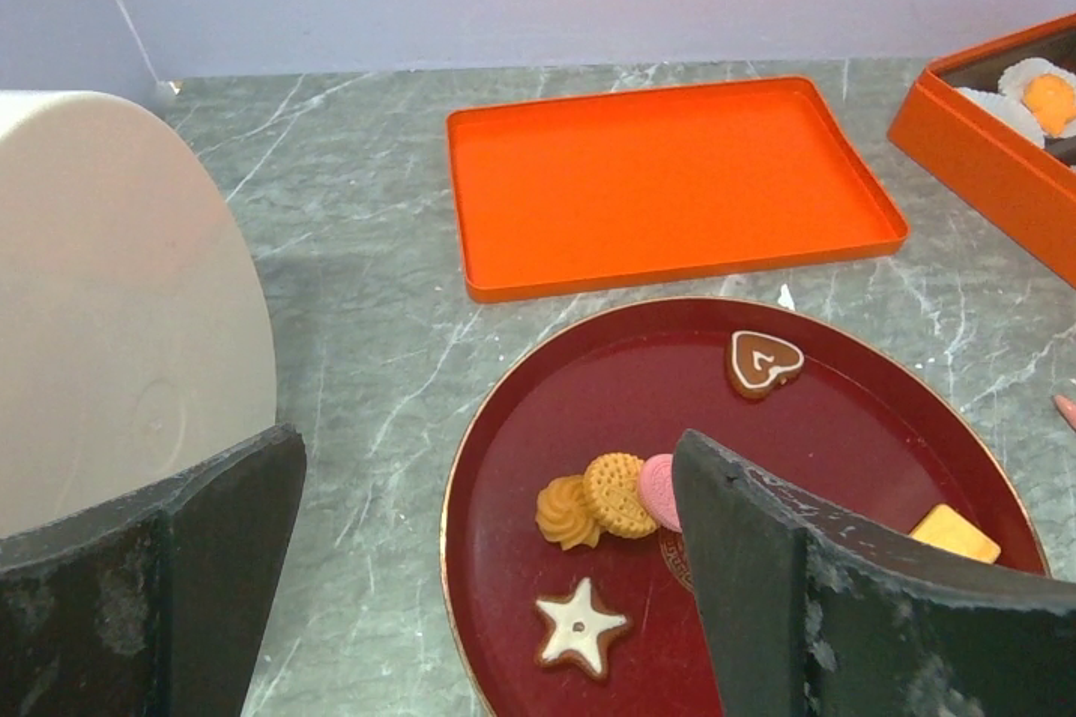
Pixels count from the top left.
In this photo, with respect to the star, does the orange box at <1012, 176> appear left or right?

Right

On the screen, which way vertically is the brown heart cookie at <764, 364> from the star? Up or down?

Up

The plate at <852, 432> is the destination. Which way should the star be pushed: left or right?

Right

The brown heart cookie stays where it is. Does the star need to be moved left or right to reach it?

Right

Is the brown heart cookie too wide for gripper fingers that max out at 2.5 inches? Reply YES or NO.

NO

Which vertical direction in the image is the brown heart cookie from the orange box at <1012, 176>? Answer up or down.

Down

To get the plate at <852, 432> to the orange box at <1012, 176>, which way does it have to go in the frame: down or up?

Up

